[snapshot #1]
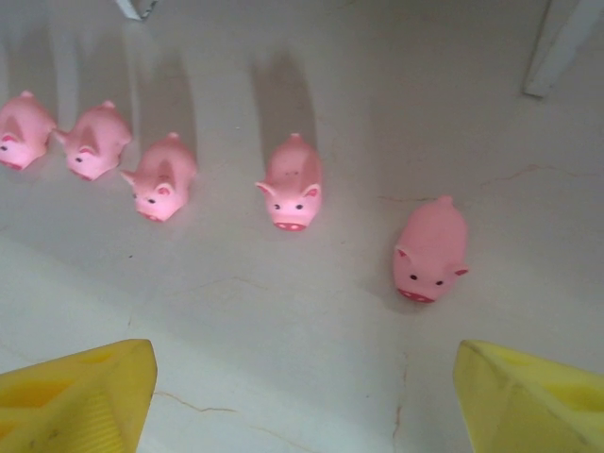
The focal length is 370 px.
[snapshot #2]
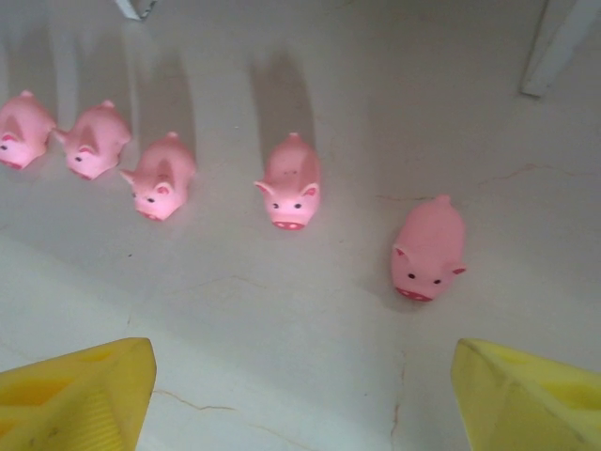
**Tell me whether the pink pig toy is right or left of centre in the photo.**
Right

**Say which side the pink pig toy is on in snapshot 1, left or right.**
Right

